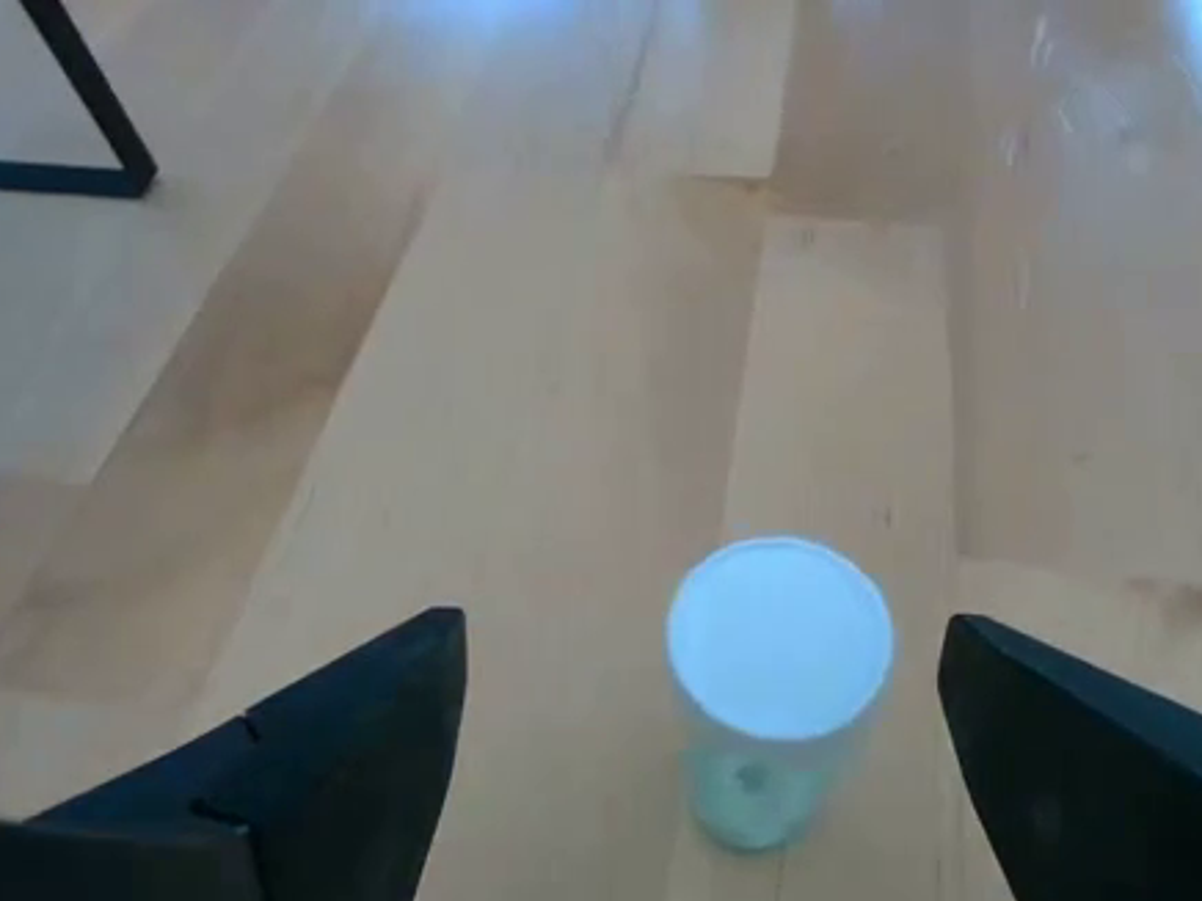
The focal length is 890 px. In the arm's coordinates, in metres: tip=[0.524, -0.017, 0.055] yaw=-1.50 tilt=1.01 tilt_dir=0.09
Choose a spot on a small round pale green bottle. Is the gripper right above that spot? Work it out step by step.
Small round pale green bottle: pixel (773, 723)
Where the gripper would land: (708, 659)
Offset right in the image ≈ 0.006 m
Offset up in the image ≈ -0.010 m
Image right, in the arm's axes = (cos(yaw), sin(yaw)) = (cos(-1.50), sin(-1.50)) = (0.071, -0.997)
Image up, in the arm's axes = (-sin(yaw), cos(yaw)) = (0.997, 0.071)
Move = offset right × image right + offset up × image up = 0.006 × (0.071, -0.997) + (-0.010) × (0.997, 0.071) = (-0.010, -0.007) m
New position = tip + move = (0.524, -0.017) + (-0.010, -0.007) = (0.514, -0.024) m
Distance to move = √((-0.010)² + (-0.007)²) = 0.012 m
Lined up (within 0.02 m)? 0.012 < 0.02, so yes
